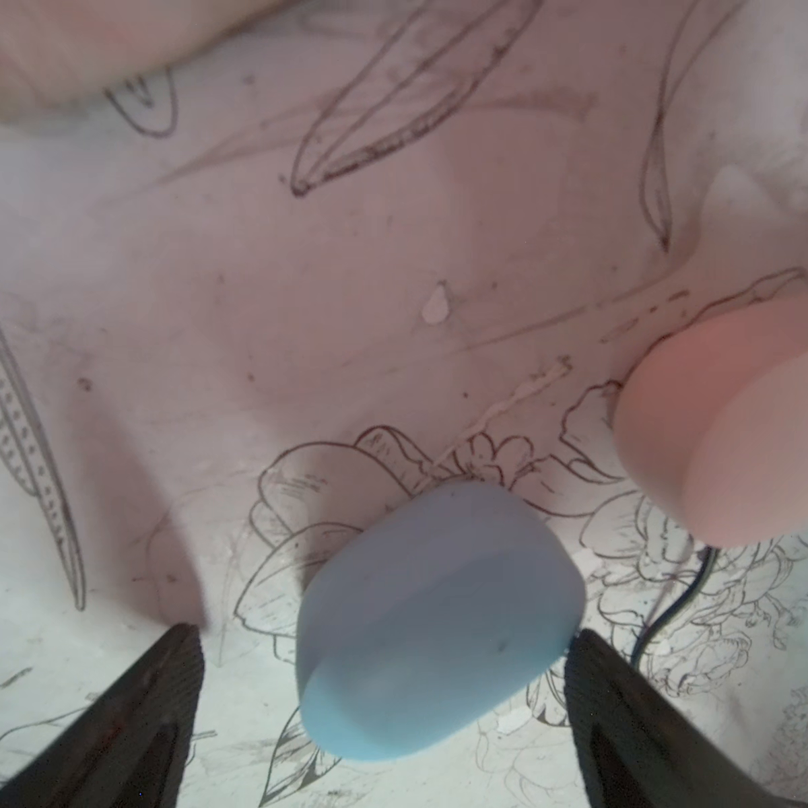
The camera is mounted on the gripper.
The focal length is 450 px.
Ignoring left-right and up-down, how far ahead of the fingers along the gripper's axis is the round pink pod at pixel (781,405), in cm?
The round pink pod at pixel (781,405): 0.6 cm.
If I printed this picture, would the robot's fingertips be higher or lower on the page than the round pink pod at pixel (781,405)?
In the picture, the robot's fingertips appear lower than the round pink pod at pixel (781,405).
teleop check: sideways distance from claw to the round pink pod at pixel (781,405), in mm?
About 68 mm to the right, I think.
